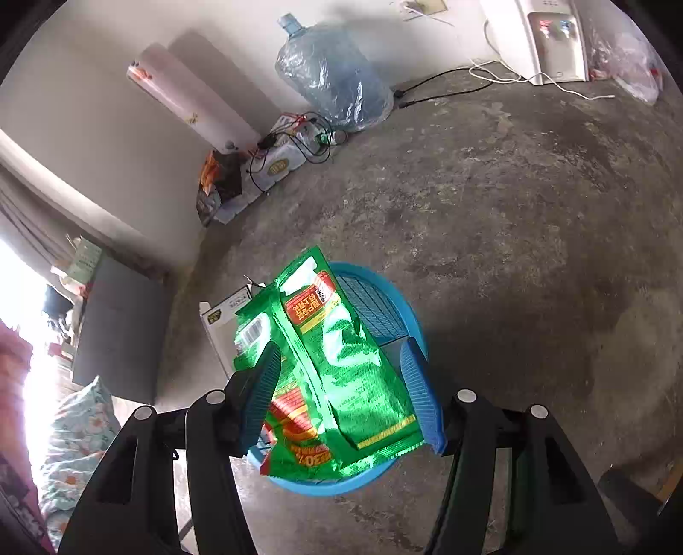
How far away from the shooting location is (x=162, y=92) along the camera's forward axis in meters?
0.627

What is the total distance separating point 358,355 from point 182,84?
3.633 ft

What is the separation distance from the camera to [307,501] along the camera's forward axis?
37.2 centimetres

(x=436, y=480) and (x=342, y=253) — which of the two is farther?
(x=342, y=253)

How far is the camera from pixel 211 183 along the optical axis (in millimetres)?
787

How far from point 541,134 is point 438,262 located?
44.6 centimetres

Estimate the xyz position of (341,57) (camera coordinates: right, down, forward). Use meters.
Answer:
(0.008, -0.687, 0.587)

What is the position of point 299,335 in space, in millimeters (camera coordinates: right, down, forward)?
(-35, 48, 230)

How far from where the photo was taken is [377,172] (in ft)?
2.116

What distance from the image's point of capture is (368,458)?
16.8 cm

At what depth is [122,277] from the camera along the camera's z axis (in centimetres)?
85.2

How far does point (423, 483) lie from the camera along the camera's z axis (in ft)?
0.980

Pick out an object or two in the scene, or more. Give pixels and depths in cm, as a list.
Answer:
- white box (222, 320): 28.6 cm
- blue basket (380, 308): 23.8 cm
- green snack bag (337, 363): 20.3 cm

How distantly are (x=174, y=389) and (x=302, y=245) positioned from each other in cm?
71.0

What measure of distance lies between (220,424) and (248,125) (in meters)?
1.173

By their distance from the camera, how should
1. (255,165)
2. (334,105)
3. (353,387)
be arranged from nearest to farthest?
(353,387)
(334,105)
(255,165)

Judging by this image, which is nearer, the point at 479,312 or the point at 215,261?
the point at 479,312

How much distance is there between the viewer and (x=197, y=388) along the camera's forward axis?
27.06 inches
